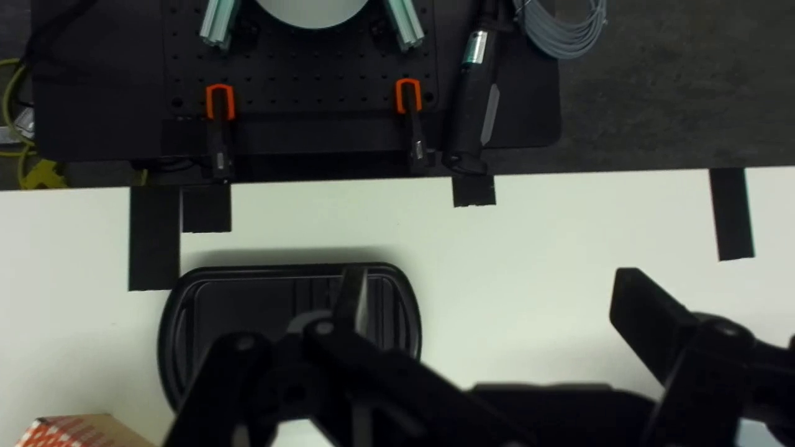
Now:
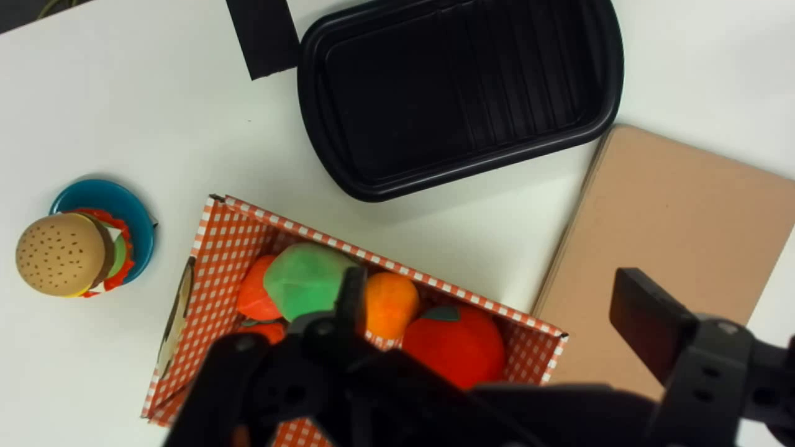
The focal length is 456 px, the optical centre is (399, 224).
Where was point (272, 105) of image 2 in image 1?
[137, 314]
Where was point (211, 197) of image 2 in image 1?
[38, 420]
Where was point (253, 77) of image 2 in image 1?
[130, 289]
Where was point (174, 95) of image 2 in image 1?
[52, 285]
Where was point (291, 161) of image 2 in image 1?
[138, 366]
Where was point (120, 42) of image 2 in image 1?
[19, 229]
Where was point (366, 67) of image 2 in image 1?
[227, 306]
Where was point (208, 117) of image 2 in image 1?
[75, 310]
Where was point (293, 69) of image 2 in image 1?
[167, 291]
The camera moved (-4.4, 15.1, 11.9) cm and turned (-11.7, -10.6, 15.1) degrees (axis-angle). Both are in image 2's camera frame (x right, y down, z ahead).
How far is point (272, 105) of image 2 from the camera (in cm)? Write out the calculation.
Match in image 1: (137, 314)
Lens distortion: small
Corrected for the turn = (137, 314) rotated by (11.7, 10.6, -15.1) degrees = (261, 265)
Shift in y = 265 - 105 = 160 px
Pixels from centre = 265 - 224 = 41 px
Depth = (focal length * move down - pixels from centre * move ahead) / shift = (456 * 15.1 - 41 * 11.9) / 160 = (6885.6 - 487.9) / 160 = 6397.7 / 160 = 40.0 cm
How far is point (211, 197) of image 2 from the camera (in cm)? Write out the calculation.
Match in image 1: (38, 420)
Lens distortion: small
Corrected for the turn = (38, 420) rotated by (11.7, 10.6, -15.1) degrees = (217, 365)
Shift in y = 365 - 197 = 168 px
Pixels from centre = 365 - 224 = 141 px
Depth = (focal length * move down - pixels from centre * move ahead) / shift = (456 * 15.1 - 141 * 11.9) / 168 = (6885.6 - 1677.9) / 168 = 5207.7 / 168 = 31.0 cm
